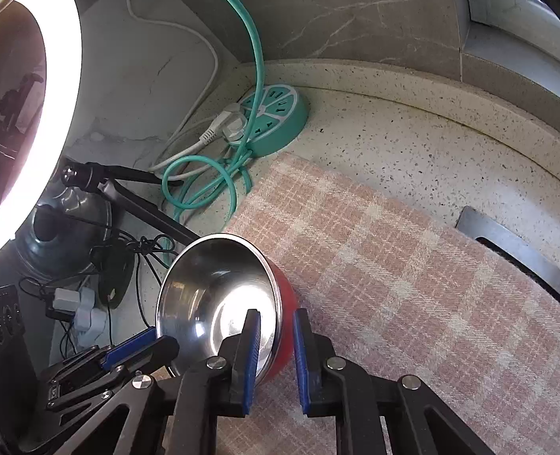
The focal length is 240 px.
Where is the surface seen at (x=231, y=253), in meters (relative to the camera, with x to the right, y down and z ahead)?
(-0.034, 0.018, 0.170)

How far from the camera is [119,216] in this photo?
0.446 metres

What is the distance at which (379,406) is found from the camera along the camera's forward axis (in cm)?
5.7

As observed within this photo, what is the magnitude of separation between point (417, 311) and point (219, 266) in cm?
14.5

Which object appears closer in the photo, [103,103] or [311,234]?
[311,234]

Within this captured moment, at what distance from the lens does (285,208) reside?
213mm

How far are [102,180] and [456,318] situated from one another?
1.070ft

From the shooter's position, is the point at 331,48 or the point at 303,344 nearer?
the point at 303,344

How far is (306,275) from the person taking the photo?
180mm

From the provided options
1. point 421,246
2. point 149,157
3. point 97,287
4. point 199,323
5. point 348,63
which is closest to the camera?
point 421,246

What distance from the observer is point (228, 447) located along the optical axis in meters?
0.149

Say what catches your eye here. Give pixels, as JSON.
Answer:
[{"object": "bright ring light", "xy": [48, 108]}]

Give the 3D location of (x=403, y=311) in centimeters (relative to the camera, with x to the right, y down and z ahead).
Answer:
(8.1, 5.3, 13.9)

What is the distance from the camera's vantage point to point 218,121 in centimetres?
26.8

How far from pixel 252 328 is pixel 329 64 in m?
0.300

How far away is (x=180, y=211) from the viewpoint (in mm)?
334

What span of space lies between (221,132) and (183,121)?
4.99 inches

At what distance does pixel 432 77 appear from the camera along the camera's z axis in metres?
0.177
